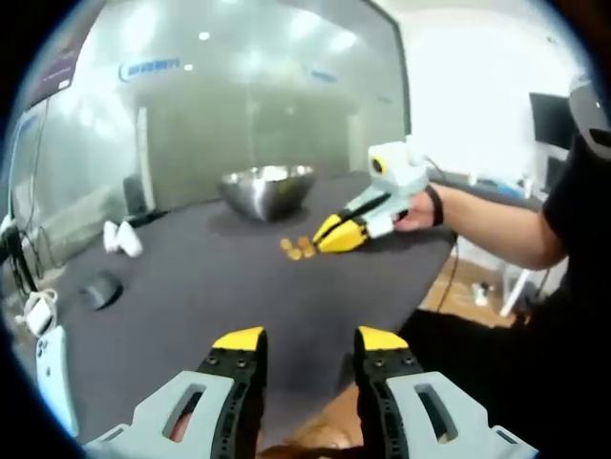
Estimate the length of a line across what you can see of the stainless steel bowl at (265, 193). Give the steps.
True span: about 16.3 cm
Edges: (223, 198), (311, 189)
Span in the image = sqrt((311 - 223)^2 + (198 - 189)^2) = 88 px
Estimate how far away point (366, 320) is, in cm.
16.0
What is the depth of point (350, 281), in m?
0.213
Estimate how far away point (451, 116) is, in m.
1.063
